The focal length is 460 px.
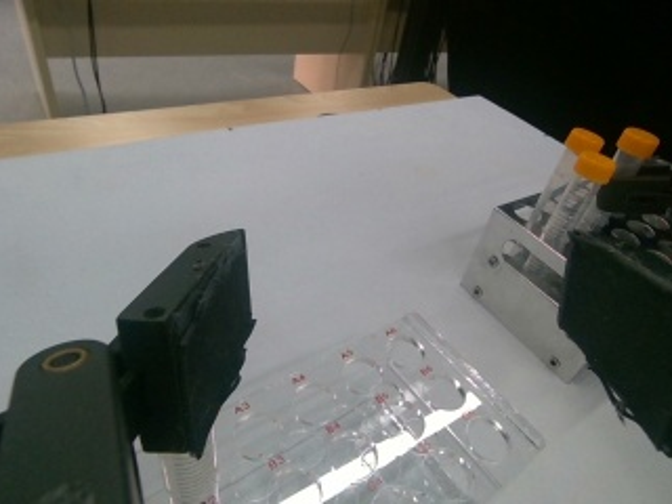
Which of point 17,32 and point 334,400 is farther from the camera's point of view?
point 17,32

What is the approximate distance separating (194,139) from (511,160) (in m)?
0.348

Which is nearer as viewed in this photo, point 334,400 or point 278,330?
point 334,400

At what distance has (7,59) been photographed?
2.106m

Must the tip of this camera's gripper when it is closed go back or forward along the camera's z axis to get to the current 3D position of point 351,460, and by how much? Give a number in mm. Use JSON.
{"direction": "forward", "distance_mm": 46}

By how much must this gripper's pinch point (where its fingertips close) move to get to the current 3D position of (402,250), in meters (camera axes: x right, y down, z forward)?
(0.037, -0.007, 0.249)

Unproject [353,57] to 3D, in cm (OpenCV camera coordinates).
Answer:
(7.3, -78.0, 181.8)

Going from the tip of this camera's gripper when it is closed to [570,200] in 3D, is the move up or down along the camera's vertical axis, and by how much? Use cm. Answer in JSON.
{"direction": "up", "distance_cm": 3.7}

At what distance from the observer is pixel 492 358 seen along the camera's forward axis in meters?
0.292

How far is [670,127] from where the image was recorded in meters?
0.967

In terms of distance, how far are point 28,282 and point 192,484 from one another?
205mm

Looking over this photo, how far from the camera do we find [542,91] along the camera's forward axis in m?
1.230

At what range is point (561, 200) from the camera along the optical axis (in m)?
0.269

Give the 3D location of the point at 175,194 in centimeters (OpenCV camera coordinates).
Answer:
(-12.8, -4.6, 37.0)

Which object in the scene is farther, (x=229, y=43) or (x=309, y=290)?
(x=229, y=43)

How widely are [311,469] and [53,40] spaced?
61.70 inches

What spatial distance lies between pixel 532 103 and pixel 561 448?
4.047ft

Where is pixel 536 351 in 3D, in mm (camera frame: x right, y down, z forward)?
(134, 66, 296)

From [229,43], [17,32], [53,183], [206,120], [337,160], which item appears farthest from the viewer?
[17,32]

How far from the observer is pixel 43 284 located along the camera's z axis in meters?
0.281

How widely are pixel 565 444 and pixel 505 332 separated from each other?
0.263ft

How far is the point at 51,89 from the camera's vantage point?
1431 mm

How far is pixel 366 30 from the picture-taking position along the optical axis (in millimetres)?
1742

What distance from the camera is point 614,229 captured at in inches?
11.62

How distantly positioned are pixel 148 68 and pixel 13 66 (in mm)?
558

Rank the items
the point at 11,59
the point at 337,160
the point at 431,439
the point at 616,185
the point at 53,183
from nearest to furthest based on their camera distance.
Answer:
the point at 431,439 → the point at 616,185 → the point at 53,183 → the point at 337,160 → the point at 11,59

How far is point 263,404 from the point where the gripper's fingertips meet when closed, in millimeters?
86
